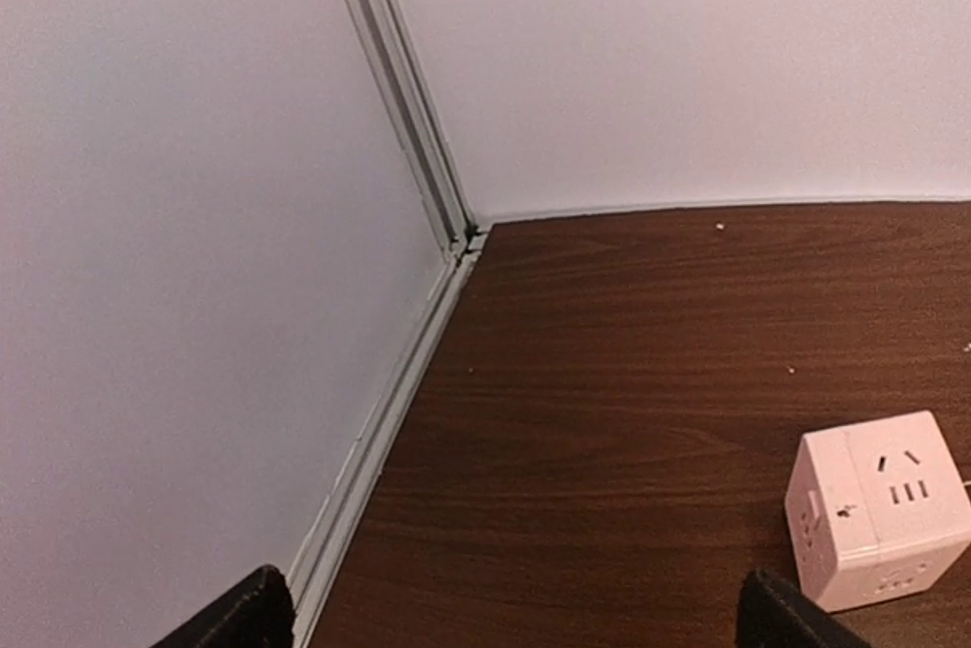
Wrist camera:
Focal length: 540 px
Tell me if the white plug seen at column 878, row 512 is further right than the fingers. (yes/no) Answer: Yes.
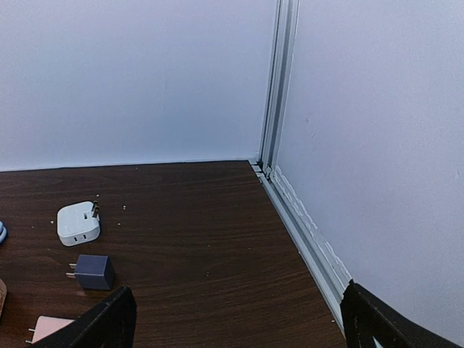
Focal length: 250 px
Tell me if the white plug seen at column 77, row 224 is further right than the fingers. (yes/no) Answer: No.
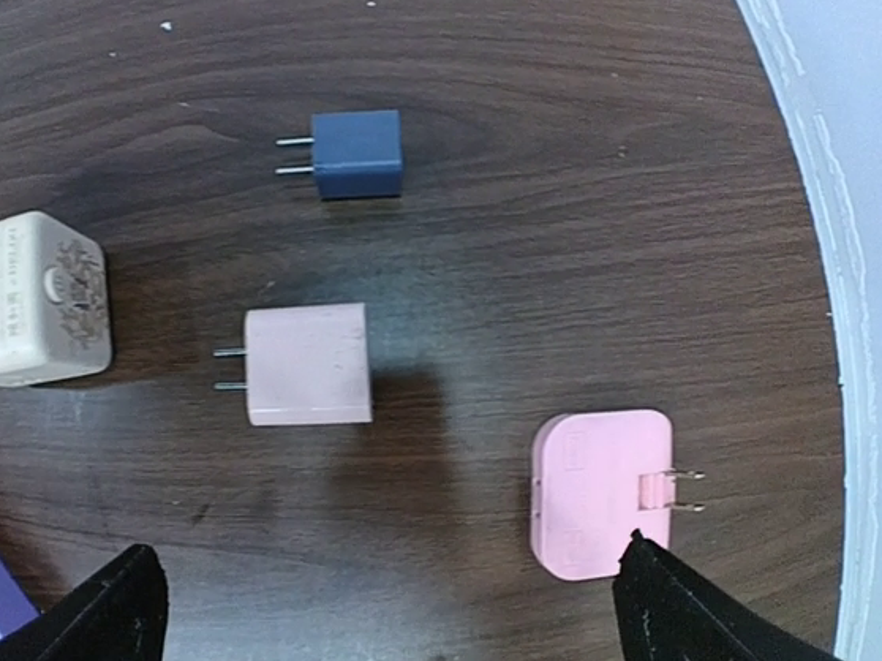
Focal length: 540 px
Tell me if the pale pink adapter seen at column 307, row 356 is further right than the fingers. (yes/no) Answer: No.
